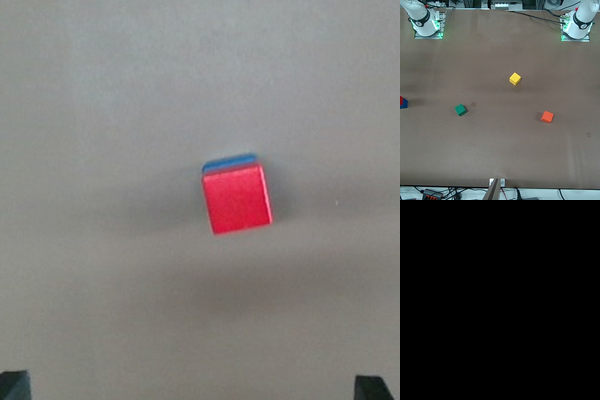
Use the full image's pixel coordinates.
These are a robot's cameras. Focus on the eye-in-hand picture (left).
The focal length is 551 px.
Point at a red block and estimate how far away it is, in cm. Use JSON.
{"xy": [237, 197], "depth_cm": 44.7}
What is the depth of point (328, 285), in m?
0.55
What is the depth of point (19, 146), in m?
0.54
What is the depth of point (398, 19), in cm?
51.4
